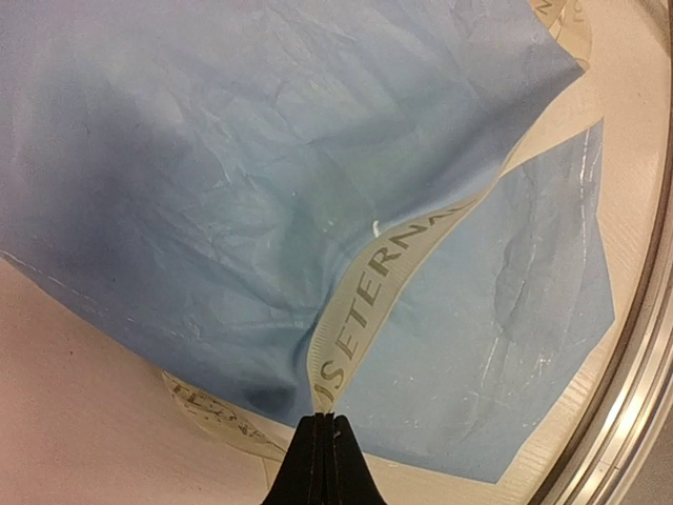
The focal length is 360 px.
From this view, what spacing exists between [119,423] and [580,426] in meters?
0.259

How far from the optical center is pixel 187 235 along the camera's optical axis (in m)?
0.097

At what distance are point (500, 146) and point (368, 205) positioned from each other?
62 mm

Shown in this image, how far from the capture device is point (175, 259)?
0.315ft

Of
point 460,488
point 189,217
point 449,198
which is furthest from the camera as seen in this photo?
point 460,488

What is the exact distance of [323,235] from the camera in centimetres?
10.8

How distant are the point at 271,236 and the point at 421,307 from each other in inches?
2.35

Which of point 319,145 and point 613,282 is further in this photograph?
point 613,282

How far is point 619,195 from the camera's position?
0.174 m

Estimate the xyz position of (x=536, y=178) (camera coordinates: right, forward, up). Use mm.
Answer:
(88, 132, 29)

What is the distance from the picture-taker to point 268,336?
0.335ft

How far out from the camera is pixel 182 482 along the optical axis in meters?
0.131

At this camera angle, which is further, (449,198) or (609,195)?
(609,195)

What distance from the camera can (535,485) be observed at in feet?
0.528

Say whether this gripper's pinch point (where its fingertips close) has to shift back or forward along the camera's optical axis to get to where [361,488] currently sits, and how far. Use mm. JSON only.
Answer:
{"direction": "back", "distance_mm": 35}

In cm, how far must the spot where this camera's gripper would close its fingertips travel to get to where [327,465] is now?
2.6

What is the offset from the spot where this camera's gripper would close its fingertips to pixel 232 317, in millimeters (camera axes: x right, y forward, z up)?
(-28, 6, 31)

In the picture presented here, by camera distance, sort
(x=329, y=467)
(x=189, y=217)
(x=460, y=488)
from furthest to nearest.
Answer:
1. (x=460, y=488)
2. (x=189, y=217)
3. (x=329, y=467)

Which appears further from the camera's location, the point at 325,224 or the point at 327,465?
the point at 325,224

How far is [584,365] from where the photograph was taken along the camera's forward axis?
6.55 inches

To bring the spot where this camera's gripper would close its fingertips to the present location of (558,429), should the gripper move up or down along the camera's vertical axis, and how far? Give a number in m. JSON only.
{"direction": "down", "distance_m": 0.058}

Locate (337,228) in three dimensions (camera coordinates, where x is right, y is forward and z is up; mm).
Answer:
(3, 109, 5)

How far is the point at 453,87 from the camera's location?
121mm

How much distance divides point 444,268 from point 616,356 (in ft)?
0.531

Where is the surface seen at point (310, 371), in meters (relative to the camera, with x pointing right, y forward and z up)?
(-0.005, 0.103, -0.038)

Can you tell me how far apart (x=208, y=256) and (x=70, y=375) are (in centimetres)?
10.0

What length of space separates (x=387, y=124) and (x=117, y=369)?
14.4 centimetres
